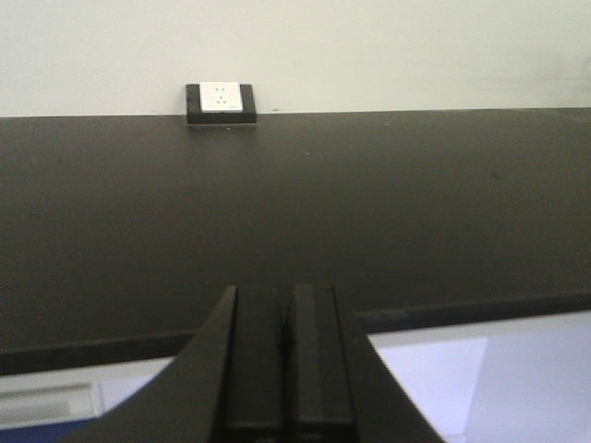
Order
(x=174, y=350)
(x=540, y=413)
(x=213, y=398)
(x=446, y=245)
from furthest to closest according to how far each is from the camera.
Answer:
(x=540, y=413) → (x=446, y=245) → (x=174, y=350) → (x=213, y=398)

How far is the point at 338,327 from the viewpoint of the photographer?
3.82 inches

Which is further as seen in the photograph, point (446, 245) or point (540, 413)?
point (540, 413)

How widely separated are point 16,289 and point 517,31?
1.172m

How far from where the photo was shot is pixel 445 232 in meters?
0.546

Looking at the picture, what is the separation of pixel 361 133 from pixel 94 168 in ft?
1.678

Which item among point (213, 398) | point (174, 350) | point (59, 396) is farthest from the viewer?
point (59, 396)

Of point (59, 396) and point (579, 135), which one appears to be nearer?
point (59, 396)

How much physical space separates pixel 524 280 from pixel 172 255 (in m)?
0.357

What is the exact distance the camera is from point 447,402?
3.399ft

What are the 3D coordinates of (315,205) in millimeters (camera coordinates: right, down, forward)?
(40, 5, 600)

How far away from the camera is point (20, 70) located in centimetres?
92.5

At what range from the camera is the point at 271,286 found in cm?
42.7

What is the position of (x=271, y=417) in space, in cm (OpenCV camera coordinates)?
(-0.2, 3.6, 7.6)

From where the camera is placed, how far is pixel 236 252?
1.584 ft

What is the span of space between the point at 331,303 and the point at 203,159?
2.216ft

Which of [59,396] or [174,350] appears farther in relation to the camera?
[59,396]

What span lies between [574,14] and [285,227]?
1045 mm

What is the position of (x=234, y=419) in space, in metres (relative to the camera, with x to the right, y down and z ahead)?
(-0.008, 0.036, 0.076)

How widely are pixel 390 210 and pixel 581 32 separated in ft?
3.065

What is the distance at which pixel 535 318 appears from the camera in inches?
17.42

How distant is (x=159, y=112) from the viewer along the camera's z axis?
1.019m

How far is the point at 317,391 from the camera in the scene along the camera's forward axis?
0.078 meters
